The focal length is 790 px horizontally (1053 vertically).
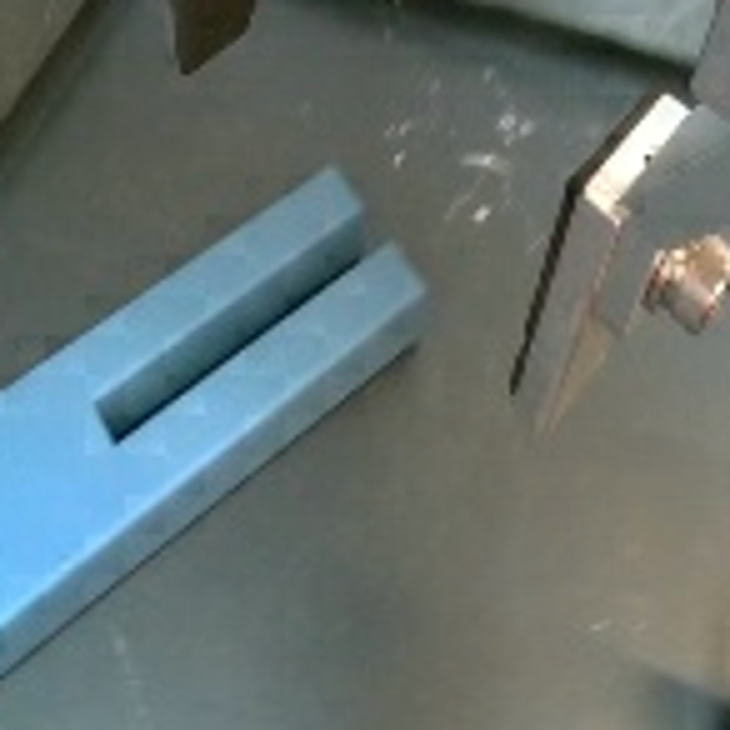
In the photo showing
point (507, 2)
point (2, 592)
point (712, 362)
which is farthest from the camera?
point (507, 2)

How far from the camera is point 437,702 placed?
160 mm

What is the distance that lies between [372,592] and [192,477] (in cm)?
4.3

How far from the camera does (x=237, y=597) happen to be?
16.7cm

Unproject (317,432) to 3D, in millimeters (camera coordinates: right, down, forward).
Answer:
(-12, 12, 186)

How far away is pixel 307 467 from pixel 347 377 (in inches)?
0.72

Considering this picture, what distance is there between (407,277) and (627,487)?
0.203 ft

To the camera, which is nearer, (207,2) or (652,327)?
(207,2)

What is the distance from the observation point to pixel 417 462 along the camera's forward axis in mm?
184

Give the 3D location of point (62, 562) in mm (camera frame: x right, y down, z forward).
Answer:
(-60, 30, 153)

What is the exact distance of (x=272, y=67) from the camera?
0.790 feet

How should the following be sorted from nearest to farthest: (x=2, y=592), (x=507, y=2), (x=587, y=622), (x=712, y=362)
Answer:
1. (x=2, y=592)
2. (x=587, y=622)
3. (x=712, y=362)
4. (x=507, y=2)

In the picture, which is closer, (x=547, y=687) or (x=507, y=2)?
(x=547, y=687)

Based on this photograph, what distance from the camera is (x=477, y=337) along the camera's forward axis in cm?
20.0

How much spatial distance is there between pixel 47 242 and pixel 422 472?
0.111m

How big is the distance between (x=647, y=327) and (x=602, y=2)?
0.081 meters

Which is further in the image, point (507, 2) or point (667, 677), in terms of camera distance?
point (507, 2)

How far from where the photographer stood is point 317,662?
0.162 m

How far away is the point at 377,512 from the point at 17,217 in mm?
118

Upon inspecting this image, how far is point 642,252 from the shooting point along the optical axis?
4.35 inches

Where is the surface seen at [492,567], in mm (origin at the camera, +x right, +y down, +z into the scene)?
(27, 33, 173)

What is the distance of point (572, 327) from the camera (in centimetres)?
12.4

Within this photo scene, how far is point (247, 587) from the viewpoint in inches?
6.63
